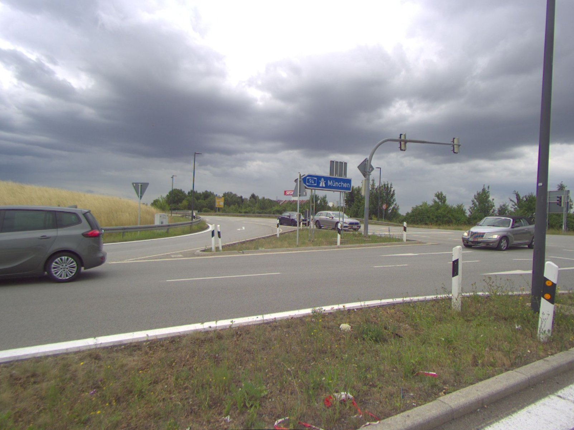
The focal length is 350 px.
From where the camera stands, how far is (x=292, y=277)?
8.18m

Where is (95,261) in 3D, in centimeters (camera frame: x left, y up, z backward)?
(428, -99, -771)

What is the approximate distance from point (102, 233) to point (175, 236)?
12.0 m

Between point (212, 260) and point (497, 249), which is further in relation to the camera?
point (497, 249)

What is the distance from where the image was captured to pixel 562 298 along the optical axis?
17.9ft

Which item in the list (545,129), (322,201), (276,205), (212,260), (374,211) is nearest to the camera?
(545,129)

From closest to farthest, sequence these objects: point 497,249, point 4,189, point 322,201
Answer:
point 497,249, point 4,189, point 322,201

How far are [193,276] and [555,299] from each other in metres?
7.10

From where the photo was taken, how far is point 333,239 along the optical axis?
57.3 feet

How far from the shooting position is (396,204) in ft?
168

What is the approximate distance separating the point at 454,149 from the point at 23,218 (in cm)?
2485

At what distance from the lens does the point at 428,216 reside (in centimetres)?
4522

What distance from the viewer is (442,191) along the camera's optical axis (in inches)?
1818

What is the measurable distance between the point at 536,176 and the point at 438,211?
140 feet

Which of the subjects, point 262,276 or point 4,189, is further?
point 4,189

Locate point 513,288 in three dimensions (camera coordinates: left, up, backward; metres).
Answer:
(-4.63, -1.46, -7.42)

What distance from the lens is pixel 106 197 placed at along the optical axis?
34.2 m

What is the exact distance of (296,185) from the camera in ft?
53.8

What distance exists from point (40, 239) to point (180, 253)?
537 centimetres

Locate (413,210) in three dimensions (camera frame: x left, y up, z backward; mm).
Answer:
(-16270, 591, -46136)

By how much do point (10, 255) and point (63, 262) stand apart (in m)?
0.96

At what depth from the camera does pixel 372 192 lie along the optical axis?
170ft

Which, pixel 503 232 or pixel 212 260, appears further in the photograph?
pixel 503 232
